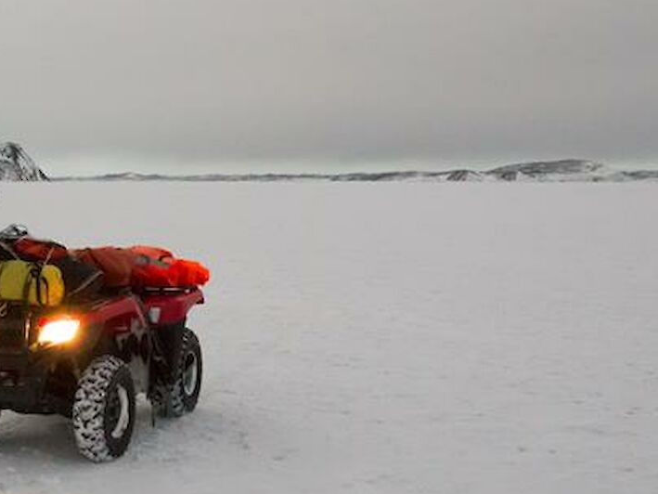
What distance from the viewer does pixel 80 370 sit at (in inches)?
229

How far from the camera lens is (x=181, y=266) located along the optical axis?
22.6 feet

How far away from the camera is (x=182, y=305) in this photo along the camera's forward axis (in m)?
6.73

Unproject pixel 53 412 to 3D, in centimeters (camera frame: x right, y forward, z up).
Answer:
(-171, 582, -103)

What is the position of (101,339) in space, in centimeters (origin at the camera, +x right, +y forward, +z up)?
(-145, 601, -59)

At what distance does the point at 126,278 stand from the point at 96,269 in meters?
0.32

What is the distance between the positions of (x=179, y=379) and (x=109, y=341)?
94 cm

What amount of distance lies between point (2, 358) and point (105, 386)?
25.2 inches

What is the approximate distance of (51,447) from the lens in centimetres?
600

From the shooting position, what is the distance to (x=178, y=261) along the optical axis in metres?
7.03

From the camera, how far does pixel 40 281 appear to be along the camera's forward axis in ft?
18.2

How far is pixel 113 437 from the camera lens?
18.8 feet

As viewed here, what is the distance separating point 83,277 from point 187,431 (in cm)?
149

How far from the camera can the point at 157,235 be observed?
27290 mm

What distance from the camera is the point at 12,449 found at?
5900 mm

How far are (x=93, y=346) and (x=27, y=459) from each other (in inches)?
31.1

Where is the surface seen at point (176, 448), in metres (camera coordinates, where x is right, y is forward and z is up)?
(-0.99, 6.18, -1.30)
